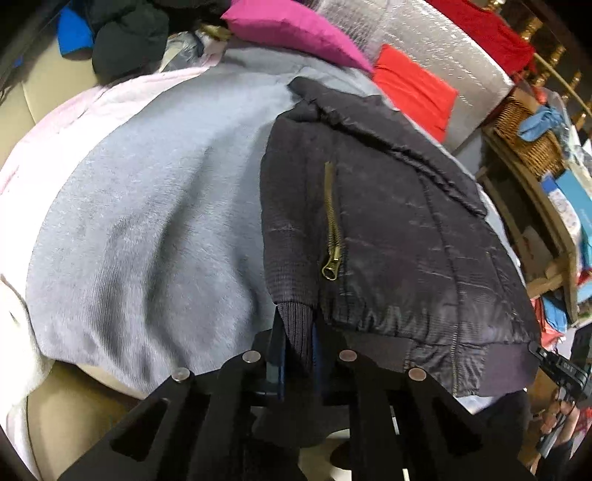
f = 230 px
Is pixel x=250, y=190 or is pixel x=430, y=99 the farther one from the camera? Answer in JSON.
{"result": "pixel x=430, y=99"}
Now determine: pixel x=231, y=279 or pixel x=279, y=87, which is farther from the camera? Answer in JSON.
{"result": "pixel x=279, y=87"}
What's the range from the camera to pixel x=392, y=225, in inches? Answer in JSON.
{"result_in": 7.8}
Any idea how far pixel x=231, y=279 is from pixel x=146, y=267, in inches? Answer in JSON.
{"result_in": 2.3}
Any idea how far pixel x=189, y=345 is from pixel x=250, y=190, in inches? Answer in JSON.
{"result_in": 5.0}
